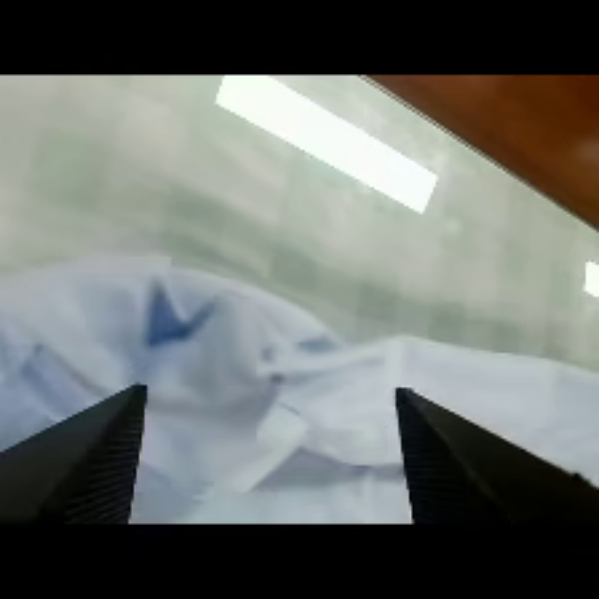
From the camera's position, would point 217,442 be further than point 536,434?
No

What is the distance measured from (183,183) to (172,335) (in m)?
0.09

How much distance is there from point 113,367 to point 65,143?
12.3 centimetres

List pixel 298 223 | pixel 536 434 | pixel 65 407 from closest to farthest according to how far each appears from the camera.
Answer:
pixel 65 407 < pixel 298 223 < pixel 536 434

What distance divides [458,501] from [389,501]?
1.255ft

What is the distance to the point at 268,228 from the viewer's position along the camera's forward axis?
414 millimetres

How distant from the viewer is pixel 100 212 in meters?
0.35

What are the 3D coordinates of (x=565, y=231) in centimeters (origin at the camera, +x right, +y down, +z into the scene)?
(27.5, -7.6, 61.8)

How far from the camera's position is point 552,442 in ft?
1.88

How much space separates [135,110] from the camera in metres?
0.37

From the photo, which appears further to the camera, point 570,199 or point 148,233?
point 570,199

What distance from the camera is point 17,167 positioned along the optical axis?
327mm

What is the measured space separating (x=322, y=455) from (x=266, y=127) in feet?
0.72

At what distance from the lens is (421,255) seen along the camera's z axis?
1.628 ft

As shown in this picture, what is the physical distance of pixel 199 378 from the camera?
1.227ft

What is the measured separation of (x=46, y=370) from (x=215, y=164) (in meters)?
0.16

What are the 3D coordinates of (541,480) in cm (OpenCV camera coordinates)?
(3.5, 2.3, 8.5)

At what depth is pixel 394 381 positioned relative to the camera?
467 mm

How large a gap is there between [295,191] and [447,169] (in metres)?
0.16

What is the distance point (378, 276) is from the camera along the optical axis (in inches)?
18.44

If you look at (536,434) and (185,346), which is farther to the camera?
(536,434)

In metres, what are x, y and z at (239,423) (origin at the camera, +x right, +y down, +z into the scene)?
(-0.024, 0.069, 0.387)

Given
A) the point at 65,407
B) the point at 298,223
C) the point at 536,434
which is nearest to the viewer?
the point at 65,407
